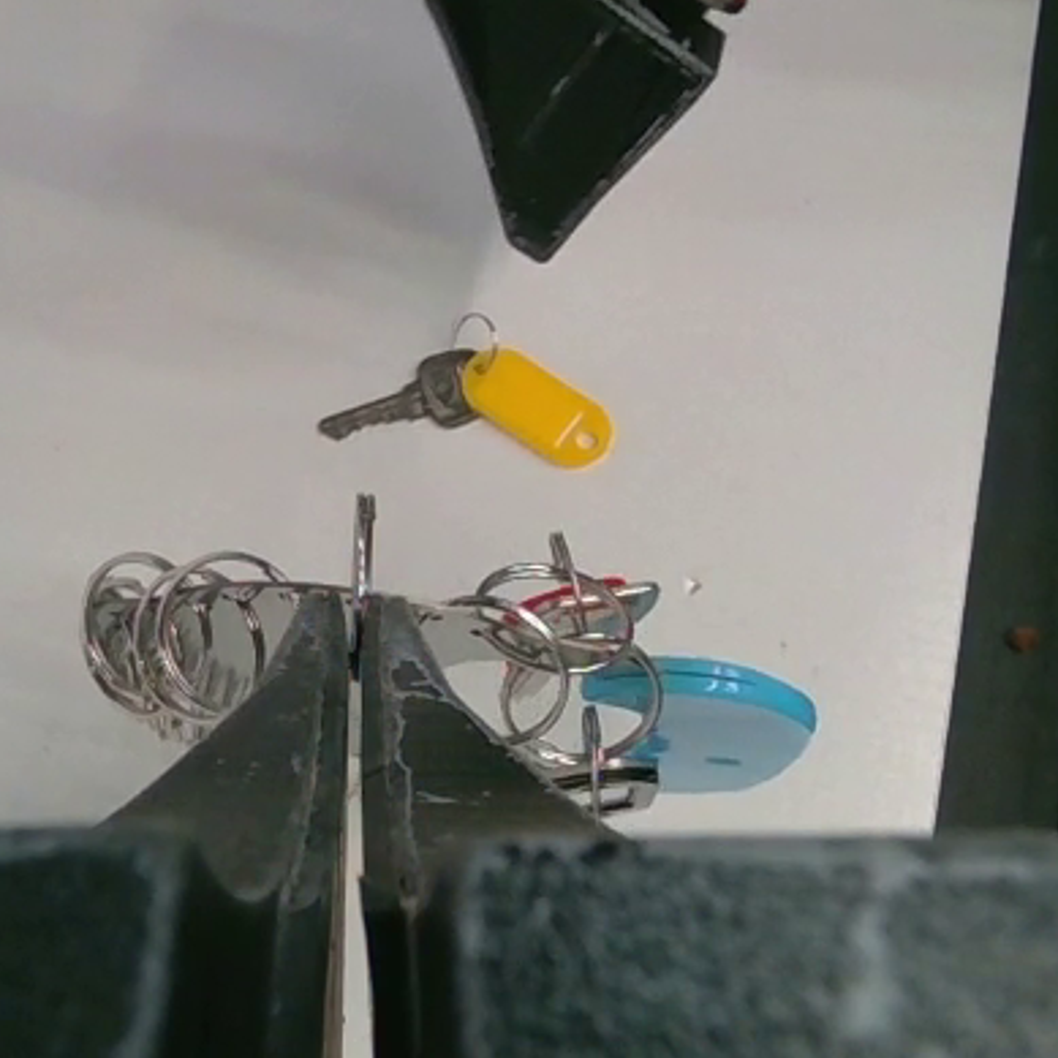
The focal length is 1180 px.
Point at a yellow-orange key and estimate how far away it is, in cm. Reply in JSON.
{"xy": [553, 420], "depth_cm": 34.2}
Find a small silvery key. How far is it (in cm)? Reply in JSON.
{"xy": [433, 401], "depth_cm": 35.3}
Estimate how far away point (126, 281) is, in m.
0.385
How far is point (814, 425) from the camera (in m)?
0.338
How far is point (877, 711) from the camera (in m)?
0.304
